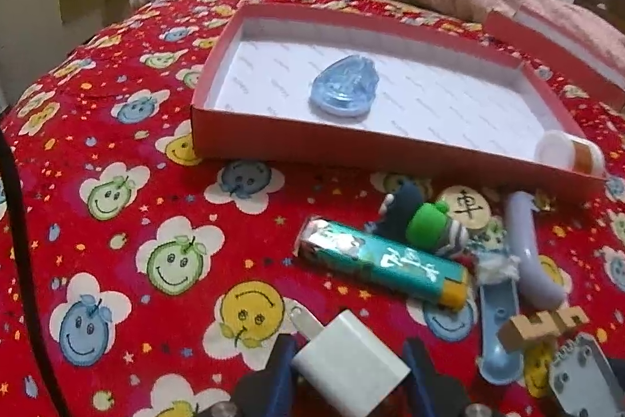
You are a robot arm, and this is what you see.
is the teal lighter at pixel [378, 260] over 4 centimeters wide
Return a boolean.
Answer: False
Actual length of the teal lighter at pixel [378, 260], please.
Answer: 8.0 centimeters
The teal lighter at pixel [378, 260] — depth?
Answer: 15.2 centimeters
